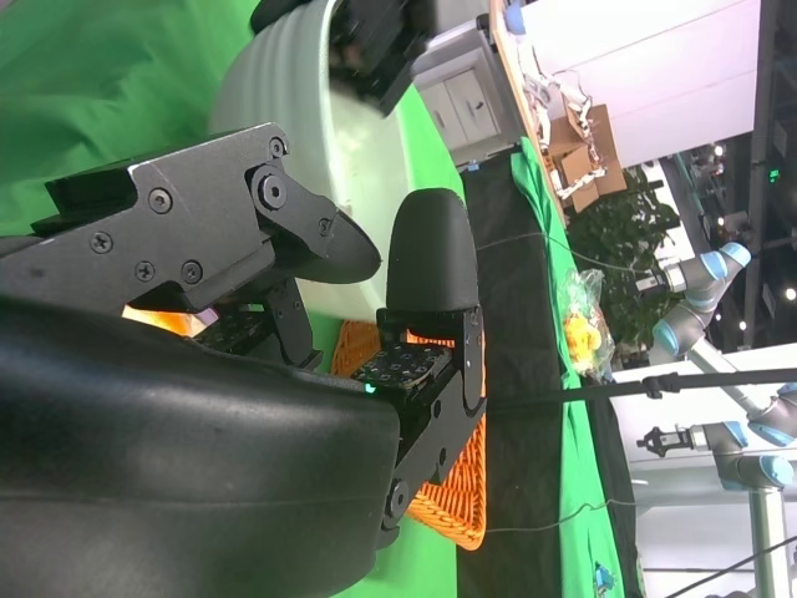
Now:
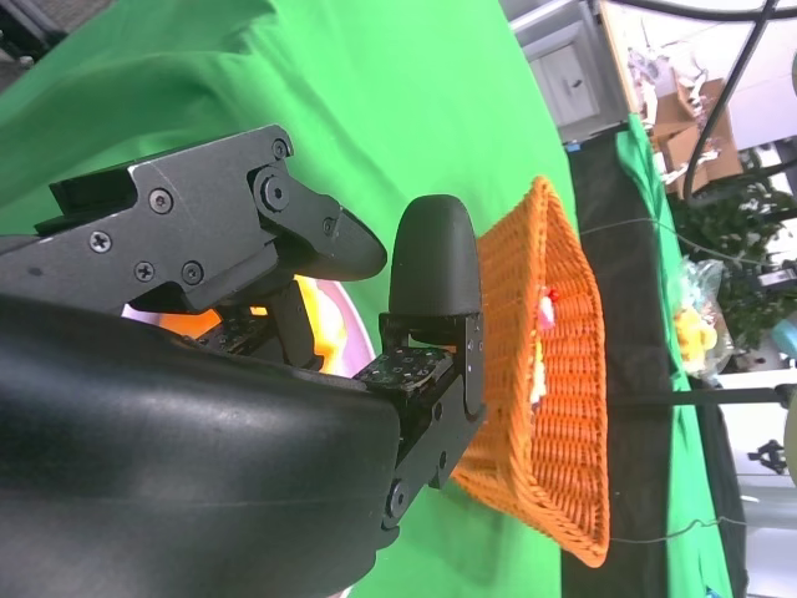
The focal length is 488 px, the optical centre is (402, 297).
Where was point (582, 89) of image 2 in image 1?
[484, 110]
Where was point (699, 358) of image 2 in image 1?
[586, 357]
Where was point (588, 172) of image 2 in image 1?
[486, 190]
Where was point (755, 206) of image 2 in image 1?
[643, 217]
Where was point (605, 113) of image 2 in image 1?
[506, 133]
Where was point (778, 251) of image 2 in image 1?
[665, 257]
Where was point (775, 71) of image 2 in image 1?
[647, 100]
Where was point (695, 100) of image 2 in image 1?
[583, 123]
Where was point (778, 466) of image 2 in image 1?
[661, 450]
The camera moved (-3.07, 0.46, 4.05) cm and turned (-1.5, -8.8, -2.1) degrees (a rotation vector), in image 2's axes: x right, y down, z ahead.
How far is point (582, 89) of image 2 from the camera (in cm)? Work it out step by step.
In image 1: (484, 110)
Lens distortion: small
With the camera's turn undone = (484, 110) rotated by (1.5, 8.8, 2.1) degrees = (573, 92)
Shift in x = 573 - 582 = -9 px, too small to triangulate
Estimated depth ≈ 201.7 cm
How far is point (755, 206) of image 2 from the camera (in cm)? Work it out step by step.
In image 1: (643, 217)
Lens distortion: small
With the camera's turn undone = (643, 217) rotated by (1.5, 8.8, 2.1) degrees = (750, 207)
Shift in x = 750 - 755 = -5 px, too small to triangulate
Estimated depth ≈ 377.6 cm
